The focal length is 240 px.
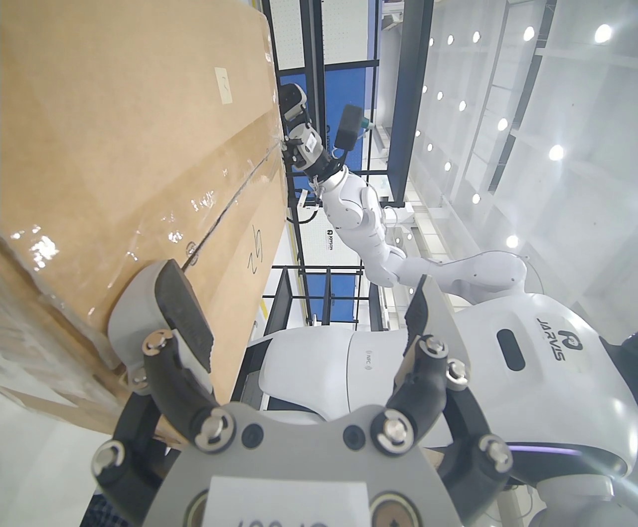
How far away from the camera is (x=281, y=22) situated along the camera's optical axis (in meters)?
2.051

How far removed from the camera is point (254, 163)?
21.0 centimetres

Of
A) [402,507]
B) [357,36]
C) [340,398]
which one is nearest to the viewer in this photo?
[402,507]

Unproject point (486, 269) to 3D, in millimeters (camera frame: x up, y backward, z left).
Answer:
(-3, -477, -373)

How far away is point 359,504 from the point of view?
43 millimetres

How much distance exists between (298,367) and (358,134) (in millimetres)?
429

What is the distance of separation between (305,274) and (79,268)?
3.668 metres

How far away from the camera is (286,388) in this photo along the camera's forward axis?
1.543 feet

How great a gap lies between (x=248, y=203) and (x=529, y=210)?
5169 mm

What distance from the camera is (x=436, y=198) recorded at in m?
5.194

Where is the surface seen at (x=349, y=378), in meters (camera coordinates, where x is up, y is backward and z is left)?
(-0.204, -0.440, -0.082)

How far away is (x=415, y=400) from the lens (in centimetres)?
6.6

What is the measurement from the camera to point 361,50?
219.9 cm

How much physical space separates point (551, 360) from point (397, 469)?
0.413 meters

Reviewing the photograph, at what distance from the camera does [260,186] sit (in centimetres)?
23.0

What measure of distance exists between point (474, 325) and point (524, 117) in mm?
5189

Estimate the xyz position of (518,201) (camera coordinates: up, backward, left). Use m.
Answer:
(1.123, -3.884, -3.633)

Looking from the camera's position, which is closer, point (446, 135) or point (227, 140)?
point (227, 140)

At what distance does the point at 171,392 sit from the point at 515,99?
5.588 m

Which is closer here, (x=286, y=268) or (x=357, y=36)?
(x=286, y=268)

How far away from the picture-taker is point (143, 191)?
89 mm

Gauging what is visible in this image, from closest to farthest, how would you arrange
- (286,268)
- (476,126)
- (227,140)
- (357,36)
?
(227,140)
(286,268)
(357,36)
(476,126)
